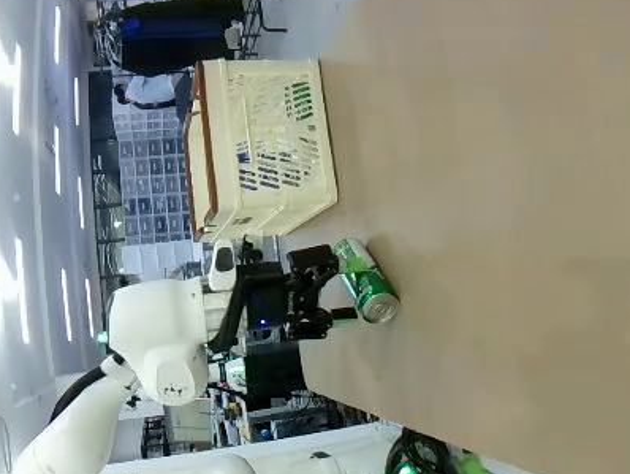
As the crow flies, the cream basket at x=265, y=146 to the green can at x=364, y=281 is 30 cm.
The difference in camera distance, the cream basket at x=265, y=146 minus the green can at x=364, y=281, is 17 cm.
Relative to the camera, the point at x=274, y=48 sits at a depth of 428 cm.
